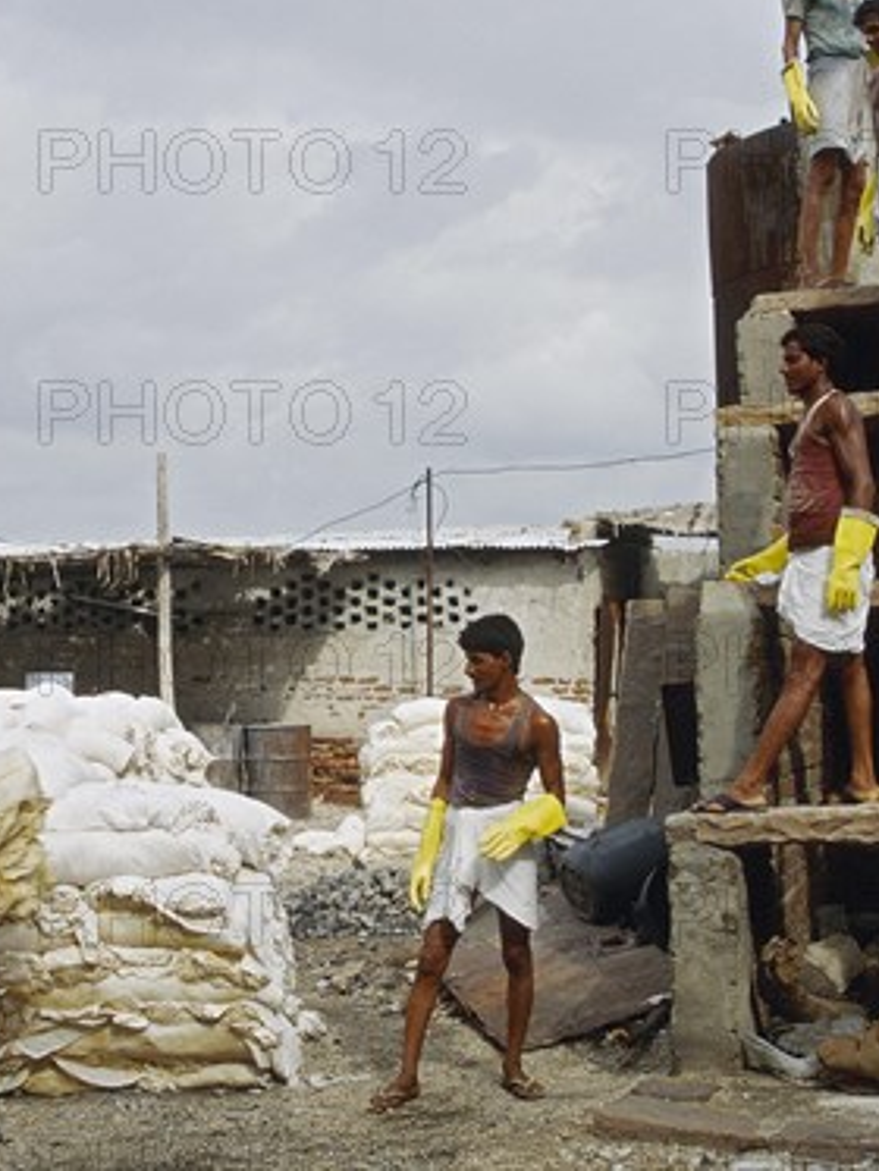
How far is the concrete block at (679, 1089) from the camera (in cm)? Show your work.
Opposite edges: (633, 1086), (717, 1091)
Physical size ~ 27.8 cm
Size in pixels = sqrt((717 - 633)**2 + (1091 - 1086)**2) = 84 px
Focal length ~ 1940 px
Depth = focal length * physical size / size in pixels = 1940 * 27.8 / 84 = 642.0 cm
